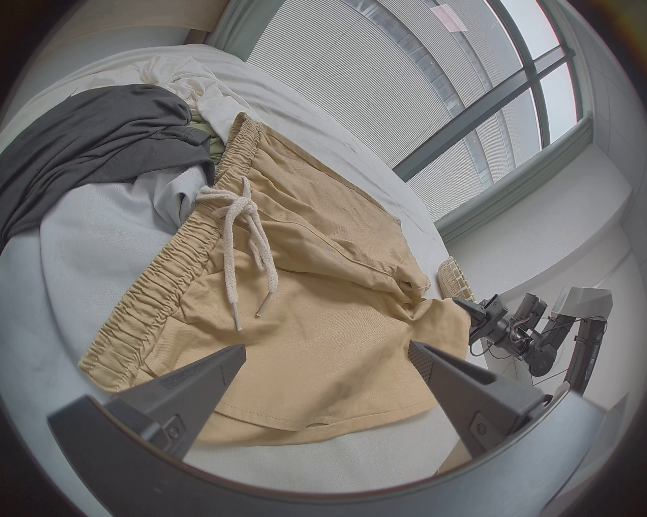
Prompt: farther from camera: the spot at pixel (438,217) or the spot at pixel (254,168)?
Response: spot at pixel (438,217)

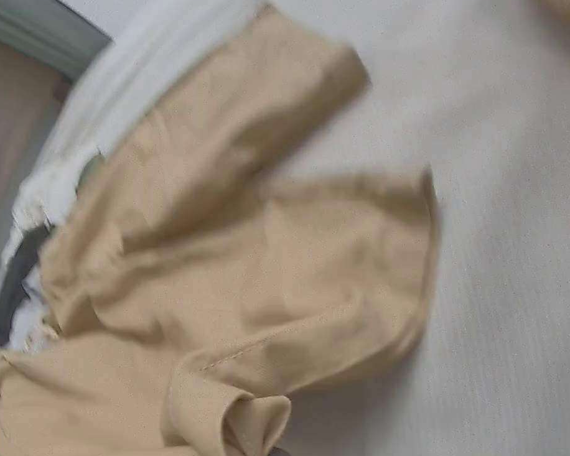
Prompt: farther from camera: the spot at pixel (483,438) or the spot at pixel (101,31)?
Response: spot at pixel (101,31)

